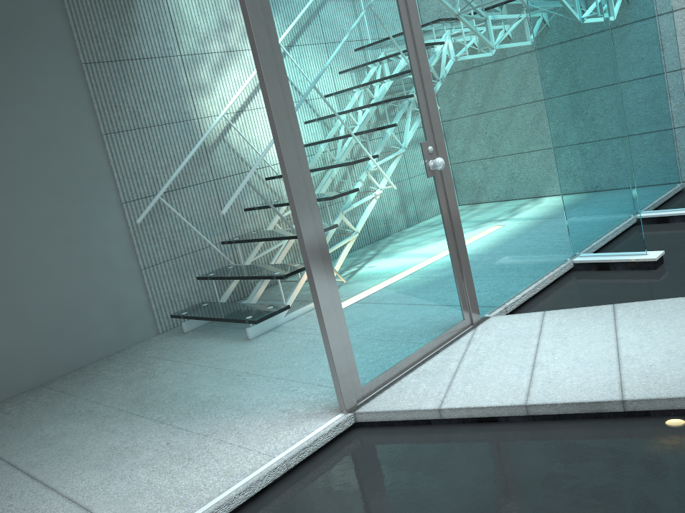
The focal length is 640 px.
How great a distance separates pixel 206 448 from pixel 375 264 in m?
0.85

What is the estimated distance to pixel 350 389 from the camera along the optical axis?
216cm

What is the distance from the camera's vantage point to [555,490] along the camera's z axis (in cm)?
159

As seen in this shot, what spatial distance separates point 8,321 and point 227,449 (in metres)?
1.78

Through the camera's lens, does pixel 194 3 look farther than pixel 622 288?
Yes

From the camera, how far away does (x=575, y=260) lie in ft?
10.9

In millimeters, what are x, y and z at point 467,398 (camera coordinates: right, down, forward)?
(400, 455, 2054)

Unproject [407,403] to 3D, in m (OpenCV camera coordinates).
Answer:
(0.22, 0.49, 2.12)

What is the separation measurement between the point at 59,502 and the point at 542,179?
250cm

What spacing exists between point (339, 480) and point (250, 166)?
2.85 metres

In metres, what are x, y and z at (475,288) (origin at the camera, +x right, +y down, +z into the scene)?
(0.57, 0.13, 2.73)

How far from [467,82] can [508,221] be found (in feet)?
2.19

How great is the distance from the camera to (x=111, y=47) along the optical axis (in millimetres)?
3672

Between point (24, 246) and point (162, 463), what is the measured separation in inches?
69.6

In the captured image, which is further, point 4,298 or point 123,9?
point 123,9

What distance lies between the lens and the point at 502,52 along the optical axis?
2.95m

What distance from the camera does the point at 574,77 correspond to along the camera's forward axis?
10.1ft

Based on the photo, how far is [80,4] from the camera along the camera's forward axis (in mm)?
3540

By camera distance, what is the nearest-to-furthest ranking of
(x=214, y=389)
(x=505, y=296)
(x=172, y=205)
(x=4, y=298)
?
(x=214, y=389)
(x=505, y=296)
(x=4, y=298)
(x=172, y=205)

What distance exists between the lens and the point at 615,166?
308 centimetres

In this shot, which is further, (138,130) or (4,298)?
(138,130)

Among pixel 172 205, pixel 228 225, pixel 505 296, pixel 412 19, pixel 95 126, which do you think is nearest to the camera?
pixel 412 19

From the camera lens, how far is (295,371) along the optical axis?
267cm
